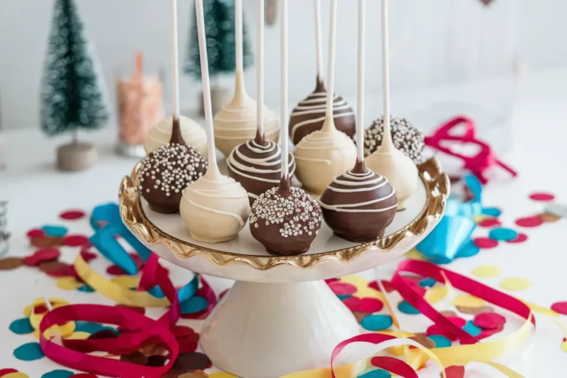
What's the z-distance of the cake pop near 186,133 from the camera? Tell me briefly. Along the camera's viewing axis, the cake pop near 186,133 is 0.681 meters out.
What's the z-distance of the gold scalloped rim from the camera? Tell me briefly. Along the camera's viewing axis, the gold scalloped rim is 0.570 meters out.
What's the z-distance of the pink ribbon near 467,136 from the camera? Tell me briefly. Along the camera's viewing axis, the pink ribbon near 467,136 is 0.899 meters out.
What's the z-distance of the chocolate cake pop near 170,172 from the camera? Tell me briefly. Along the camera's viewing axis, the chocolate cake pop near 170,172 is 0.624 meters out.
What's the z-distance of the spot at 530,259 from the camera? Tell me briefly. Along the camera's viewing axis, the spot at 530,259 is 0.739 meters out.
What's the z-distance of the spot at 73,92 from the camera? Tell me briefly. Along the camera's viewing axis, the spot at 73,92 is 0.896 meters out.
